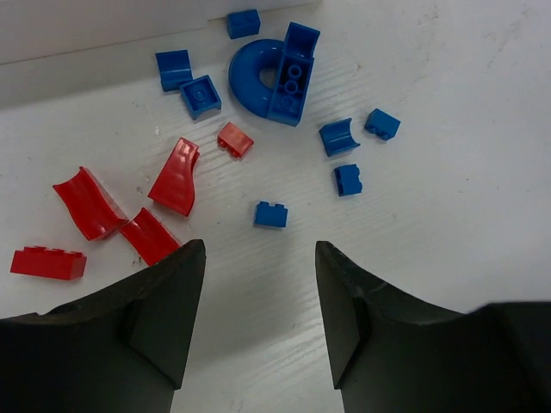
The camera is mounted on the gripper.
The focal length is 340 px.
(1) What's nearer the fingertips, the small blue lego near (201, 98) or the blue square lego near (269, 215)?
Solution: the blue square lego
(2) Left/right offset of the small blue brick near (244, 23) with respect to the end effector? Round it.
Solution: left: 1 cm
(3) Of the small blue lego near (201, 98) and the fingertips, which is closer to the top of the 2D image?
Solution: the small blue lego near (201, 98)
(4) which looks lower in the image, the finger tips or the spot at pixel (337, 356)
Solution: the spot at pixel (337, 356)
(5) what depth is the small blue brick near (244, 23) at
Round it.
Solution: 17 cm
